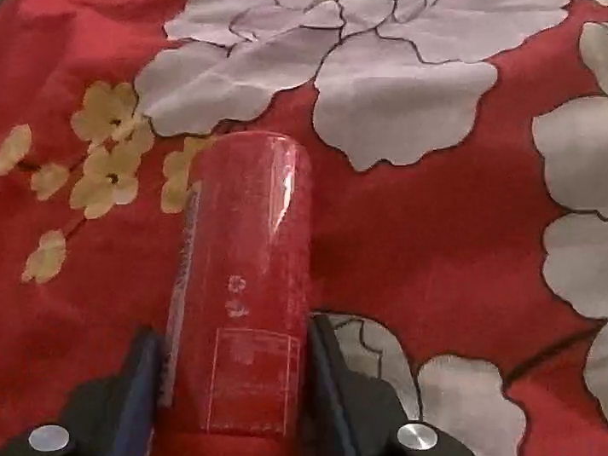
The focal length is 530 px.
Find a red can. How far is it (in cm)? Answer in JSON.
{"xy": [227, 448], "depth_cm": 9.8}
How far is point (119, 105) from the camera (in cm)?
19.4
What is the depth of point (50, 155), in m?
0.19
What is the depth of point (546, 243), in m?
0.11
